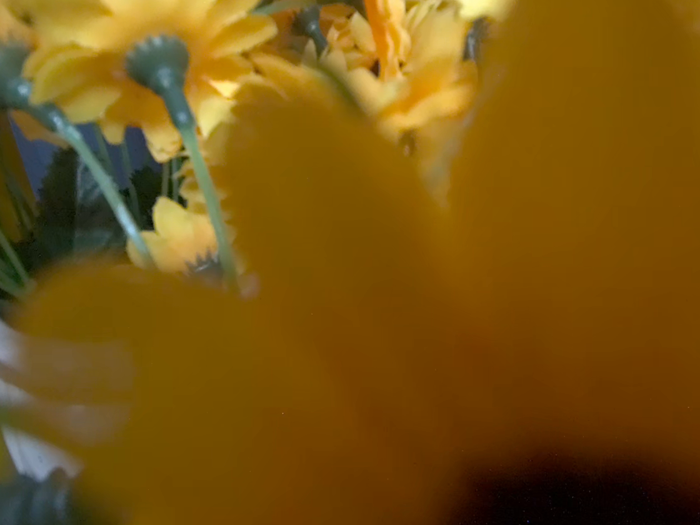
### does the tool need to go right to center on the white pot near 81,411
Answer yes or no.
No

